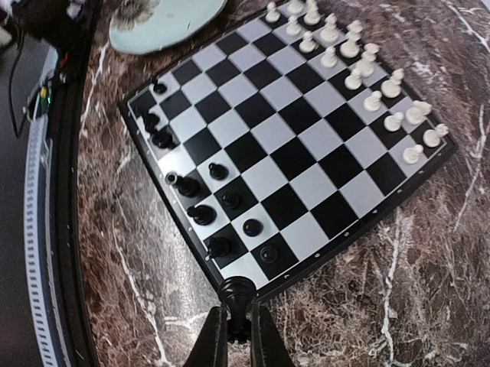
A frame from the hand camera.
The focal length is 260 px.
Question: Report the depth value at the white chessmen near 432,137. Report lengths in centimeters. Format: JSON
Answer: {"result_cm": 20.4}

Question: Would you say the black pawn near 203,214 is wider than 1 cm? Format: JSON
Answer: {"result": true}

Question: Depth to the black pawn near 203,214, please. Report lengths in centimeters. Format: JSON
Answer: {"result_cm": 22.9}

